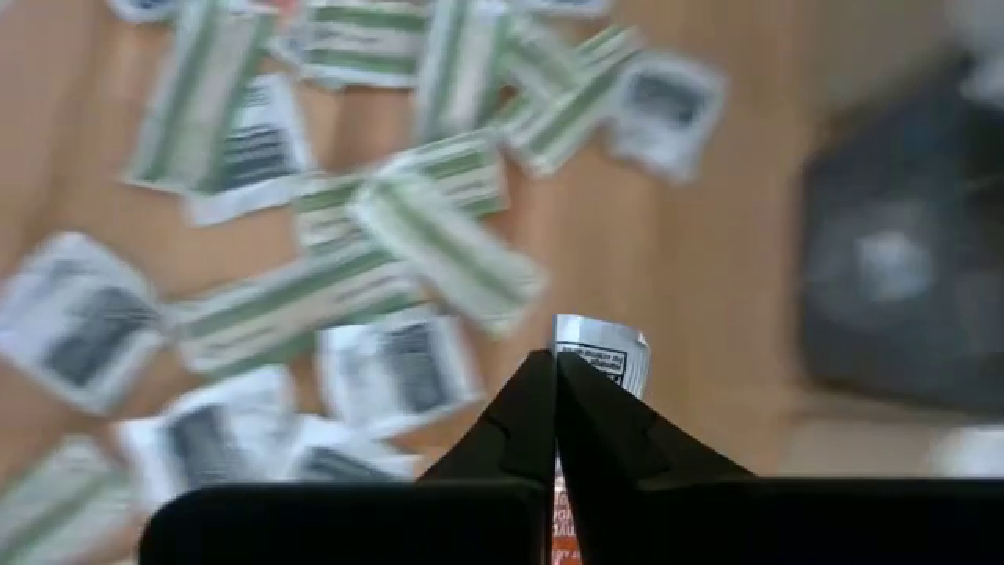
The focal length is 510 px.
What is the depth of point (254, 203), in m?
0.201
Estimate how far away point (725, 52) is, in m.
0.256
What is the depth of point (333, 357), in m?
0.199
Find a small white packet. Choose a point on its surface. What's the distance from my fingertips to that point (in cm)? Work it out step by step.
Where the fingertips would meet: at (561, 369), depth ≈ 10.9 cm
Small white packet: at (399, 377), depth ≈ 20.3 cm
Ahead = object depth − fingertip depth = 20.3 − 10.9 = 9.4 cm
Right of the fingertips ≈ -5.6 cm
Down from the fingertips ≈ 1.9 cm
Total distance = √(ahead² + right² + down²) = √(9.4² + (-5.6)² + 1.9²) = 11.1 cm
